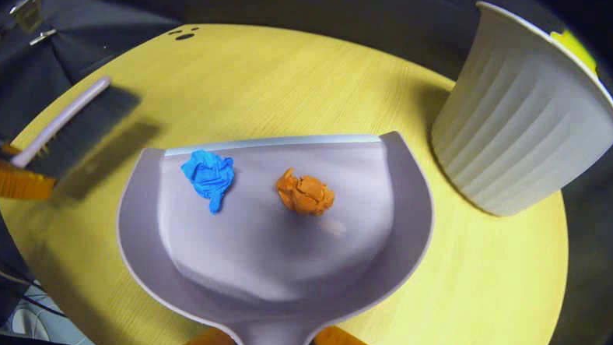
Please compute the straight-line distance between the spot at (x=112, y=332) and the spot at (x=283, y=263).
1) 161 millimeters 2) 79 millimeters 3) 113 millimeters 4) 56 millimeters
1
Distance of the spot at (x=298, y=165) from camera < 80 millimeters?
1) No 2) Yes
1
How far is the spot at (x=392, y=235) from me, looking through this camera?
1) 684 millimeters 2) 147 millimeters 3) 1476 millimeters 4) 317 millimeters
2
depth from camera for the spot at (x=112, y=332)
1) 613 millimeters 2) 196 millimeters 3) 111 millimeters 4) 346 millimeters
3
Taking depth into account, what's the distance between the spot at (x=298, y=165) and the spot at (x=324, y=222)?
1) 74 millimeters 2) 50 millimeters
2
